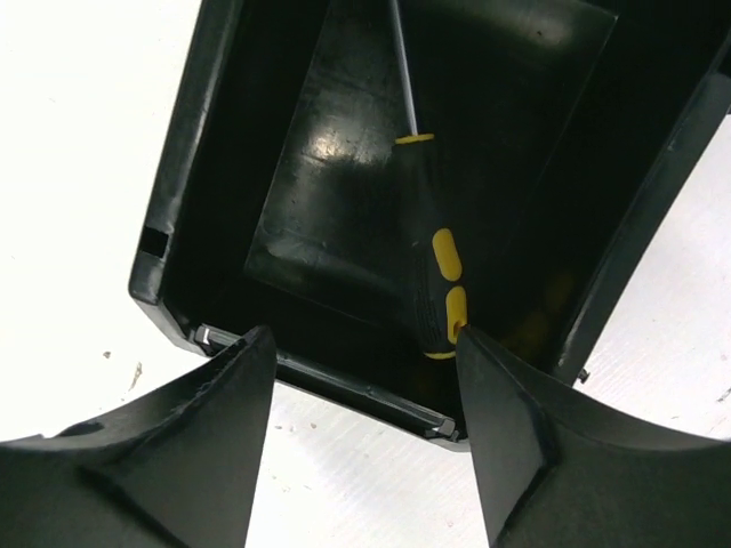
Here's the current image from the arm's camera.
Operator: Can you tell me whether the spot at (144, 381) or the spot at (395, 230) is closer to the camera?
Robot: The spot at (395, 230)
Operator: Which one is more distant from the lens: the spot at (339, 185) or the spot at (123, 475)?
Robot: The spot at (339, 185)
Operator: From where this photo was taken, how far away is the spot at (246, 347)?
Robot: About 0.123 meters
